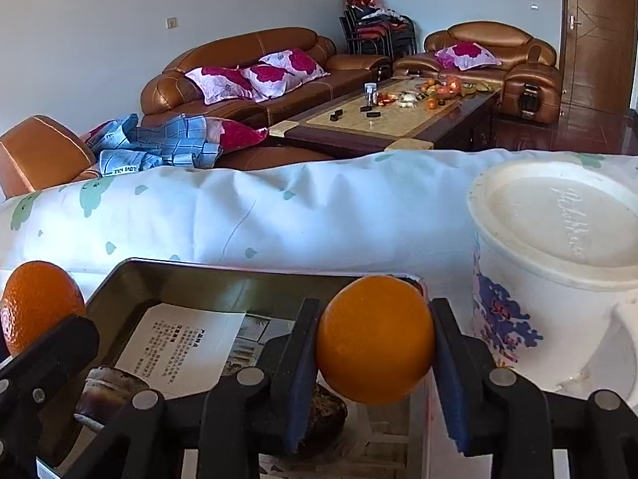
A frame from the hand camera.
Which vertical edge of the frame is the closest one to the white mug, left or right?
Right.
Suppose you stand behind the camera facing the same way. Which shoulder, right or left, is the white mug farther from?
Left.
